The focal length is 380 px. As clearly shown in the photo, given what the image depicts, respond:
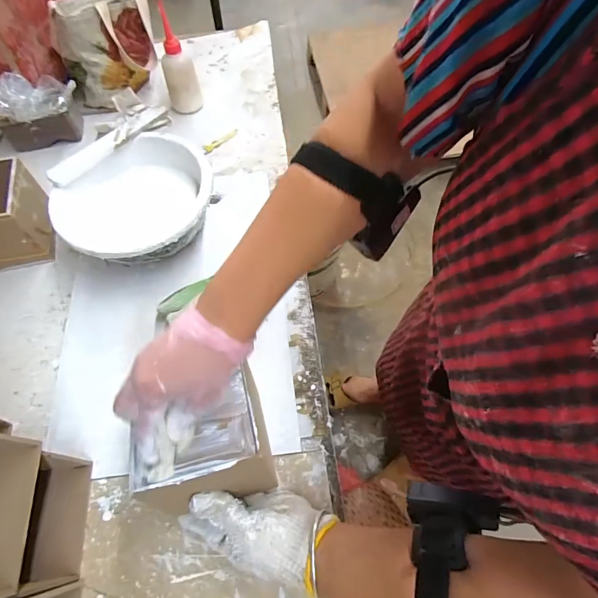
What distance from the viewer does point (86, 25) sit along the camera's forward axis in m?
0.653

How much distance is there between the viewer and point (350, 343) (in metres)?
1.219

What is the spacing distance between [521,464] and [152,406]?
23.4 centimetres

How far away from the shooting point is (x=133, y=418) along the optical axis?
28.3 centimetres

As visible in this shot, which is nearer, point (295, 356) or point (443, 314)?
point (443, 314)

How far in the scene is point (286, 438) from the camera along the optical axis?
0.442 meters

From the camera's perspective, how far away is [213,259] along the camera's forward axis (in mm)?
562

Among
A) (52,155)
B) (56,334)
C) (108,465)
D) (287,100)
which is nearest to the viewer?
(108,465)

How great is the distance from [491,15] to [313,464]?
16.02 inches

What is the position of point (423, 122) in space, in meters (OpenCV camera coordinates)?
(0.071, -0.100, 0.219)

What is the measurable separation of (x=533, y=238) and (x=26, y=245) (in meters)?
0.607

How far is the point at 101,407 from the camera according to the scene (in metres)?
0.458

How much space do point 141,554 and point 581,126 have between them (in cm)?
49.3

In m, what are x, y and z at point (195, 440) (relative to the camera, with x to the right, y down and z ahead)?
(-0.092, 0.124, 0.329)

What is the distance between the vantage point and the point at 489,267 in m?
0.201

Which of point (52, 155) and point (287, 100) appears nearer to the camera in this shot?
point (52, 155)

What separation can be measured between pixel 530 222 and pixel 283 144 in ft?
1.851

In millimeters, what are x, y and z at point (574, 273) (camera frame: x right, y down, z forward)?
(109, -10, 153)

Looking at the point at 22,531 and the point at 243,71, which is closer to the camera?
the point at 22,531

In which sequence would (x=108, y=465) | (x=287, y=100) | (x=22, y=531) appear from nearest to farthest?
1. (x=22, y=531)
2. (x=108, y=465)
3. (x=287, y=100)

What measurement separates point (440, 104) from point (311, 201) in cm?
10.3

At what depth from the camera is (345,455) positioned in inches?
42.09

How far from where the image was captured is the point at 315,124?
5.810 ft
